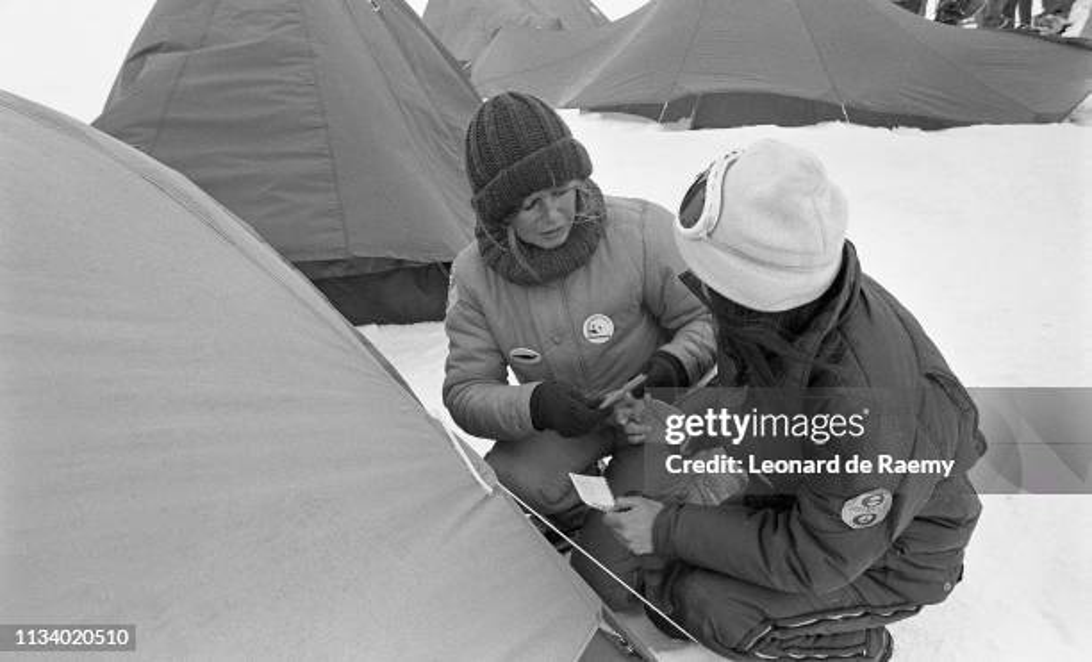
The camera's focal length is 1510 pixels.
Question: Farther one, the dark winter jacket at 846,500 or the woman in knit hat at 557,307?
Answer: the woman in knit hat

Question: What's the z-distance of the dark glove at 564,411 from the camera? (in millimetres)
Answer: 2672 millimetres

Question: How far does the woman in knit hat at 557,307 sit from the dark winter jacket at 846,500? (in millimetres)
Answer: 758 millimetres

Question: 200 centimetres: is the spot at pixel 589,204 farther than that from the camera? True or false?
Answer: true

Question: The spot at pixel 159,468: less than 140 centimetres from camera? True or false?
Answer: false

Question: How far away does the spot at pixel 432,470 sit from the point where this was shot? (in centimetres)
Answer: 242.8 centimetres

